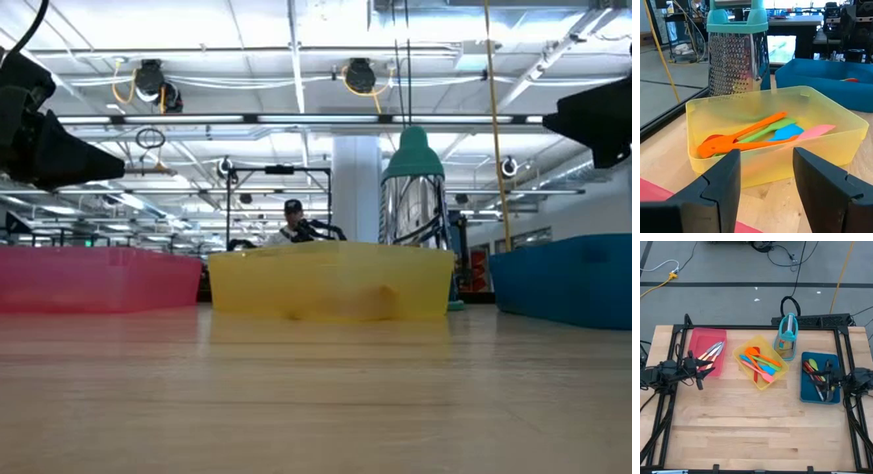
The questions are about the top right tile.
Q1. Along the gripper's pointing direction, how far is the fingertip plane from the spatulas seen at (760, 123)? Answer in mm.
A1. 283 millimetres

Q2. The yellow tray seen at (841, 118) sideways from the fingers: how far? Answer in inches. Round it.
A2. right by 6 inches

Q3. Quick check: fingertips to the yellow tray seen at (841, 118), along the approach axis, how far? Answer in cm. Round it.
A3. 23 centimetres

